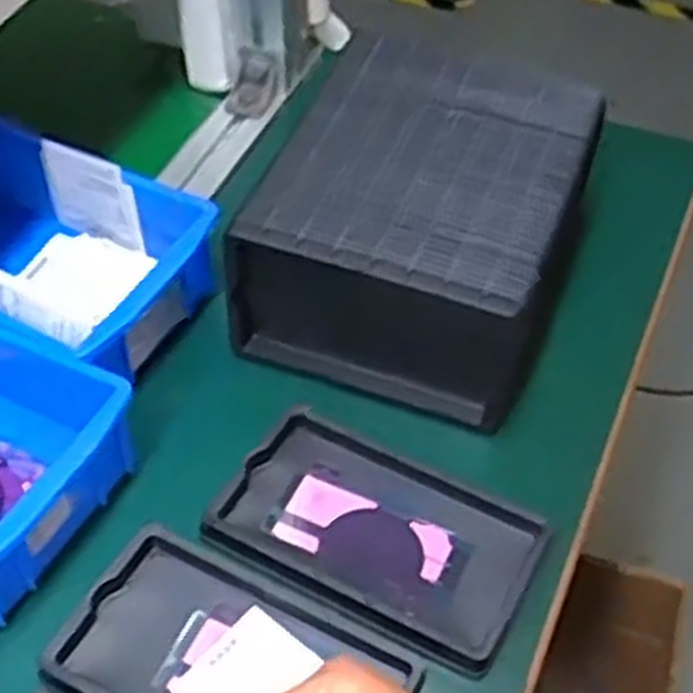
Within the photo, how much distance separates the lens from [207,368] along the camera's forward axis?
1.939ft

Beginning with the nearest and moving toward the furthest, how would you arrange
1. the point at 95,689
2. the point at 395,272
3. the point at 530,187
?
the point at 95,689 → the point at 395,272 → the point at 530,187

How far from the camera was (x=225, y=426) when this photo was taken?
56.7 cm

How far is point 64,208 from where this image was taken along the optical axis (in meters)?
0.651

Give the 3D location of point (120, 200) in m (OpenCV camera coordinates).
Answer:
(-0.133, -0.085, 0.613)

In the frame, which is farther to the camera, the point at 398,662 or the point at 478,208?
the point at 478,208

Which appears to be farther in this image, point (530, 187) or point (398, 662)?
point (530, 187)

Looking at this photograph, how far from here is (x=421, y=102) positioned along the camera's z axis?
610mm

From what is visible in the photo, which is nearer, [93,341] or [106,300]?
[93,341]

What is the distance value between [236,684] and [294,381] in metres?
0.184

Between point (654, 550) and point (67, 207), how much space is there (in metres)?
0.961

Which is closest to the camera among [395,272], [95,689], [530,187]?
[95,689]

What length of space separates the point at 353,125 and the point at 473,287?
133 millimetres

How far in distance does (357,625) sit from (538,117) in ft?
1.021

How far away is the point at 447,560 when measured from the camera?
517 mm

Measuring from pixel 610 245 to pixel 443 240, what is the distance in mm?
162

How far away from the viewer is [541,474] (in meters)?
0.552

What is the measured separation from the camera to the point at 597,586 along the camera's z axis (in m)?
0.961

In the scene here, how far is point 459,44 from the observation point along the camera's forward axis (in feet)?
7.273

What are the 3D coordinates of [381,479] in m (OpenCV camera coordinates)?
(0.019, 0.072, 0.549)

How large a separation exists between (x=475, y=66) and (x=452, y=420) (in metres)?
1.792

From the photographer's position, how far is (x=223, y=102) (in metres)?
0.756

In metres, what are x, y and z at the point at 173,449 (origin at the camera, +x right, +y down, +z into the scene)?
(-0.095, 0.057, 0.556)
